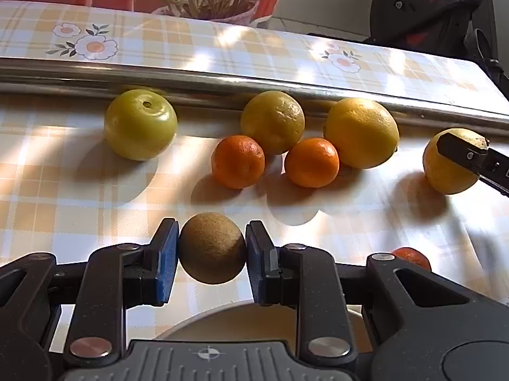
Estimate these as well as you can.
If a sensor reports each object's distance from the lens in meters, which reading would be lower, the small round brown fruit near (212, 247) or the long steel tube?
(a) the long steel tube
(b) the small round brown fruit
(b)

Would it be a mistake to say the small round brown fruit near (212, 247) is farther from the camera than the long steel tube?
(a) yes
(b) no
(a)

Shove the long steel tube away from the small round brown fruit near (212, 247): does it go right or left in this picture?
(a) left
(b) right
(a)

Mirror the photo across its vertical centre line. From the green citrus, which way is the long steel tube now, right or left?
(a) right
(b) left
(a)

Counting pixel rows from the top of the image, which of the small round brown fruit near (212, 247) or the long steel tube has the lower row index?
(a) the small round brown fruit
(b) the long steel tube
(b)

